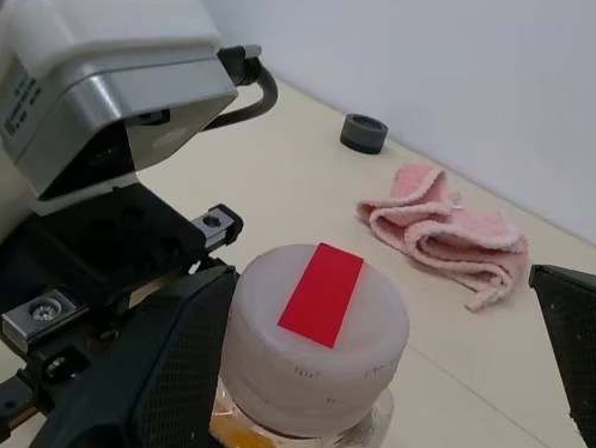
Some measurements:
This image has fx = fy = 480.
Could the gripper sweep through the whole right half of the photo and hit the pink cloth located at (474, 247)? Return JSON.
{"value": "yes"}

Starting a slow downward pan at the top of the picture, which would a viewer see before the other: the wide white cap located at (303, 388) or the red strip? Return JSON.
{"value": "the red strip"}

